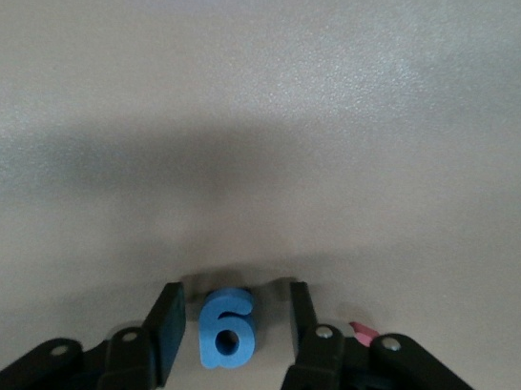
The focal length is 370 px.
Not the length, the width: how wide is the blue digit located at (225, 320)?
2.3 cm

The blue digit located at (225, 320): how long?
3.4 cm

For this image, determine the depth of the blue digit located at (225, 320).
15.3 cm

